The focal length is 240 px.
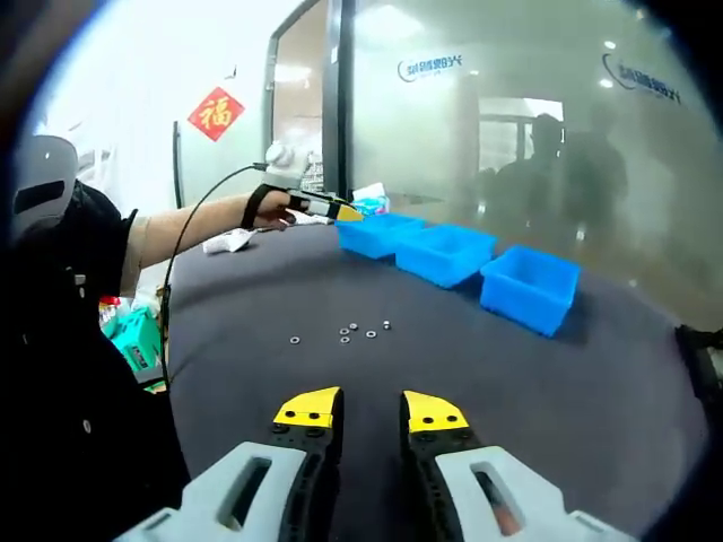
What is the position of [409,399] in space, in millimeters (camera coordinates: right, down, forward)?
(16, 53, 95)

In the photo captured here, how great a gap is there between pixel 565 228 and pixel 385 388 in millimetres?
539

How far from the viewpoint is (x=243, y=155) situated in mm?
1387

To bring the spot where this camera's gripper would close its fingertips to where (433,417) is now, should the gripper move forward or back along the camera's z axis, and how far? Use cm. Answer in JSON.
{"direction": "back", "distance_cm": 5.0}

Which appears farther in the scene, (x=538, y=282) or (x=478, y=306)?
(x=538, y=282)

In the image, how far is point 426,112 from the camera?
1.905 feet

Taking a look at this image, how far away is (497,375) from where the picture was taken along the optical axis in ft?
0.586

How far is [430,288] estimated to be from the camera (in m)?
0.333

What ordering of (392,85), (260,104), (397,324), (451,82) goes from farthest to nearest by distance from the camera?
(260,104), (392,85), (451,82), (397,324)

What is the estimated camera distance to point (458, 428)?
0.228 feet

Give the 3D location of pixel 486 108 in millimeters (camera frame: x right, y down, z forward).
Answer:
(294, -437, 451)

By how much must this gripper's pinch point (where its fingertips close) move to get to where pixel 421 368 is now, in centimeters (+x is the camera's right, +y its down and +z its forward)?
(3.2, 2.4, 6.8)

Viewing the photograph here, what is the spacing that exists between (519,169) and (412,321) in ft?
1.588

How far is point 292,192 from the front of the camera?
0.350 metres

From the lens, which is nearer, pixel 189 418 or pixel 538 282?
pixel 189 418

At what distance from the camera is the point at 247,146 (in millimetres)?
1377

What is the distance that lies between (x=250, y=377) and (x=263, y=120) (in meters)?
1.853

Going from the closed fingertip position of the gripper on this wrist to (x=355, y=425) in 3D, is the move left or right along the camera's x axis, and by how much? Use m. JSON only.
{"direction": "left", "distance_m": 0.023}

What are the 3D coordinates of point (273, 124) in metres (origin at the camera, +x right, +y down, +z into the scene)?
(-0.745, -1.161, 1.426)

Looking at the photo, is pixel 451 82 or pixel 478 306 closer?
pixel 478 306

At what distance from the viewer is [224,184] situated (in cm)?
139.9

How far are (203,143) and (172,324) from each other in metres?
1.656

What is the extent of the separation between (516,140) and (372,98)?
0.554m

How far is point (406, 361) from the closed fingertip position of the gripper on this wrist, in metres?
0.081

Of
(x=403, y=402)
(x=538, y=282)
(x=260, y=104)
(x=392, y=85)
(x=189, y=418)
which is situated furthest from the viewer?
(x=260, y=104)

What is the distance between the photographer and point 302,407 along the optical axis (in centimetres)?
7.9

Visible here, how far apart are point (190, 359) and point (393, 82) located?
90.3 centimetres
